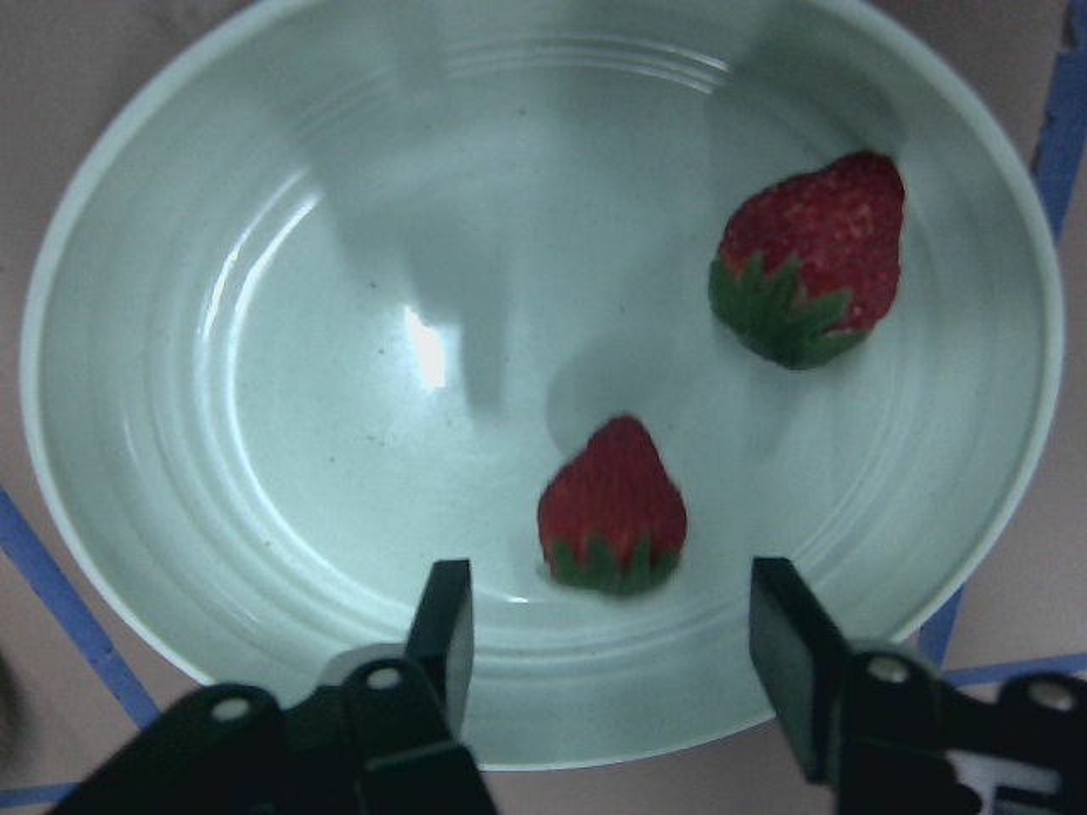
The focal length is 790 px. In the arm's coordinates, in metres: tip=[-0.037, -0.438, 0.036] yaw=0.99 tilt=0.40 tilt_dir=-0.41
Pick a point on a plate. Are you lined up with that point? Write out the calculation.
Plate: at (257, 338)
Spot straight below the gripper: (607, 546)
Offset right in the picture ≈ -0.070 m
Offset up in the picture ≈ 0.044 m
Picture right, in the arm's axes = (cos(yaw), sin(yaw)) = (cos(0.99), sin(0.99)) = (0.549, 0.836)
Picture up, in the arm's axes = (-sin(yaw), cos(yaw)) = (-0.836, 0.549)
Move = offset right × picture right + offset up × picture up = -0.070 × (0.549, 0.836) + 0.044 × (-0.836, 0.549) = (-0.075, -0.034) m
Target = tip + move = (-0.037, -0.438) + (-0.075, -0.034) = (-0.112, -0.472) m
Distance to move = √((-0.075)² + (-0.034)²) = 0.082 m
Lined up (within 0.02 m)? 0.082 ≥ 0.02, so no
